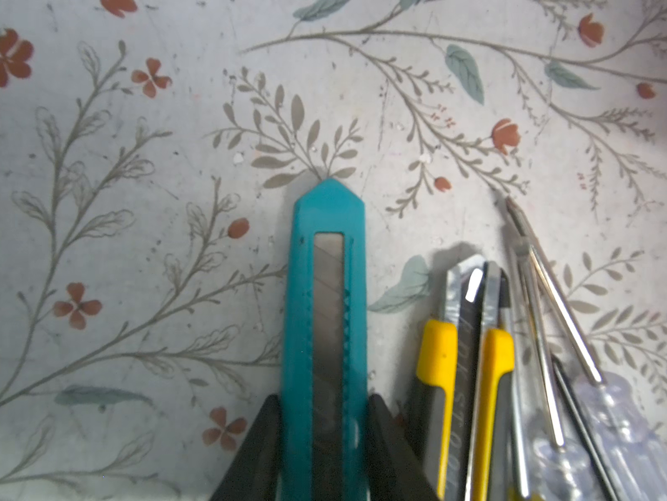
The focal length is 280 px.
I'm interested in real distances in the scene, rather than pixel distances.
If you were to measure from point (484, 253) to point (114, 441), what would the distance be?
0.471 feet

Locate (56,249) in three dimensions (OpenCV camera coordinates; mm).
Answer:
(-92, 0, 89)

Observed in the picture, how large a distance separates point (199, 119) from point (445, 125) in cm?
8.9

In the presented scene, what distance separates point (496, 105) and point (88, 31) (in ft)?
0.480

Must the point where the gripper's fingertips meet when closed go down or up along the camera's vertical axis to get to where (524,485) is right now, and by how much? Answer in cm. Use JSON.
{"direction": "down", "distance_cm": 2.6}

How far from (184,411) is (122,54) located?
4.53 inches

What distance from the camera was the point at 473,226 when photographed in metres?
0.107

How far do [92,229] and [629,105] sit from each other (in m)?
0.205

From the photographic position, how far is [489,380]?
0.310ft

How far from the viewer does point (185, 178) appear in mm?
95

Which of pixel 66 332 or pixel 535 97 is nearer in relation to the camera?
pixel 66 332

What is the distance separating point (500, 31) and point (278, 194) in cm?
10.2

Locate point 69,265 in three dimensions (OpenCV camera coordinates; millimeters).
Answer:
(-88, 5, 90)

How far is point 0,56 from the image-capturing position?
8.8 cm

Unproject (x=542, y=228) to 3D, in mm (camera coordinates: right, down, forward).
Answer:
(80, -8, 111)

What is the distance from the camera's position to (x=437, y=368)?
0.092 m

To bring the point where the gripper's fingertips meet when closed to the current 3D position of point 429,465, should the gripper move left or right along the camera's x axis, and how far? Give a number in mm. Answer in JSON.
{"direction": "right", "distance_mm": 35}

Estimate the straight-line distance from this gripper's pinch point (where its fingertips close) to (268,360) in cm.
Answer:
2.4

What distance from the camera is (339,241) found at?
93 millimetres

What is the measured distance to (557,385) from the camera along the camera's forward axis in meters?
0.110

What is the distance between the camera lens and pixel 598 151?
0.374ft

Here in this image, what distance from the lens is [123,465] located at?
91 millimetres

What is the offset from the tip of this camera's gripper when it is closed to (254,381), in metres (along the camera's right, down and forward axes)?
(-0.023, -0.008, 0.003)
